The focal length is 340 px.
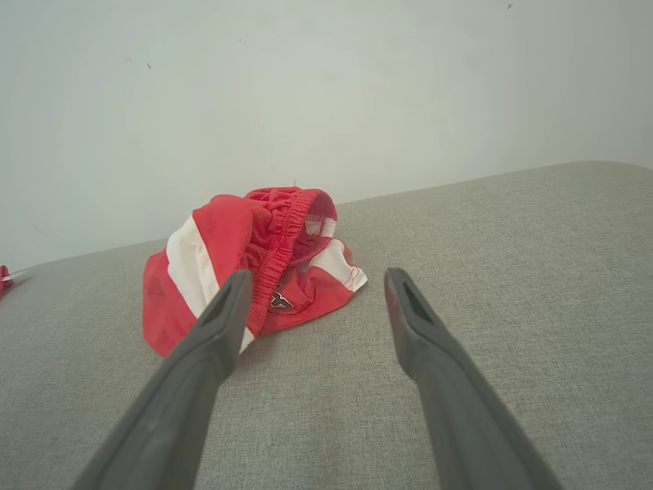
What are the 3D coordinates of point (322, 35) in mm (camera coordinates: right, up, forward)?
(-6, 331, 549)

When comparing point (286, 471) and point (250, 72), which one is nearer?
point (286, 471)

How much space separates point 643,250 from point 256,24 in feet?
1.919

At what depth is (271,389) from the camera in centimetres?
21.7

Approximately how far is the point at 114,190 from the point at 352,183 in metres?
0.485

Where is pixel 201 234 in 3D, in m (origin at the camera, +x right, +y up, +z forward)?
(-0.089, 0.007, 0.239)

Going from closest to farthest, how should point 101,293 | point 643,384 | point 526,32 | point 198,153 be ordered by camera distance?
point 643,384 < point 101,293 < point 526,32 < point 198,153

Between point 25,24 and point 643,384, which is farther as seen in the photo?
point 25,24

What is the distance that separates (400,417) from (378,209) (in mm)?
287

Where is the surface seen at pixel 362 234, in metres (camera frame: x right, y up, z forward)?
(0.041, 0.011, 0.370)

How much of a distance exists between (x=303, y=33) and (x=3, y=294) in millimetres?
607

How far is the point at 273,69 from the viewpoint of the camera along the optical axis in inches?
22.65

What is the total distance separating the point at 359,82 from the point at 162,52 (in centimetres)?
33.2

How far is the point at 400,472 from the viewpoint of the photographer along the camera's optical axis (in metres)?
0.159

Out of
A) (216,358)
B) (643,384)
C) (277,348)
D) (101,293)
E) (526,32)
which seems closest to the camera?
(216,358)

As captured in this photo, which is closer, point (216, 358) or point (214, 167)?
point (216, 358)

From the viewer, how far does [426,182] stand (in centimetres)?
63.2

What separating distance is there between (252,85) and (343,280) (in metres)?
0.455

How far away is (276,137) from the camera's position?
0.622m

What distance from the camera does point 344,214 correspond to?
0.442 m

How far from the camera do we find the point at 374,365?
21.4 centimetres

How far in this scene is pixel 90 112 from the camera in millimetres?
629

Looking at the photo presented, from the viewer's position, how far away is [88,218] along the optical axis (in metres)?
0.722
